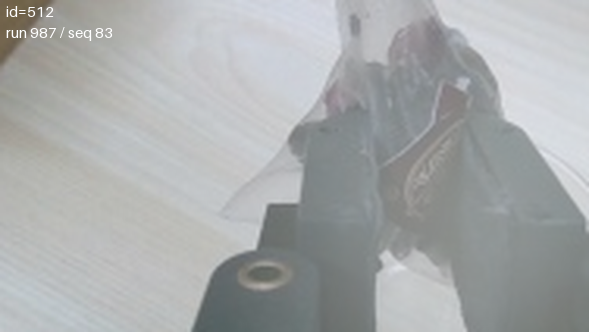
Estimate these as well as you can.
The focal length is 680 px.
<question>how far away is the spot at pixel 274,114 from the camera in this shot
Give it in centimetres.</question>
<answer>Roughly 26.1 cm</answer>
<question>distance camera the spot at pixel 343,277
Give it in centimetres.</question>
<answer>Roughly 7.7 cm</answer>
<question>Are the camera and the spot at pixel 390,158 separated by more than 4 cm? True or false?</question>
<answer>True</answer>
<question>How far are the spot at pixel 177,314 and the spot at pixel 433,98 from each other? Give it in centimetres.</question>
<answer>Roughly 16.7 cm</answer>
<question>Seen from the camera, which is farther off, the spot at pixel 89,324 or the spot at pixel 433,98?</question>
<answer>The spot at pixel 89,324</answer>
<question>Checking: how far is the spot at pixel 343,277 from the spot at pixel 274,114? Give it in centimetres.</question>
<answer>Roughly 18.6 cm</answer>
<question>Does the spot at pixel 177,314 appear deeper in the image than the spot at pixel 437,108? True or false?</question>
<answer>True</answer>
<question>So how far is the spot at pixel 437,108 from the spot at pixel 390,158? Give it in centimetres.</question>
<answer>Roughly 1.0 cm</answer>
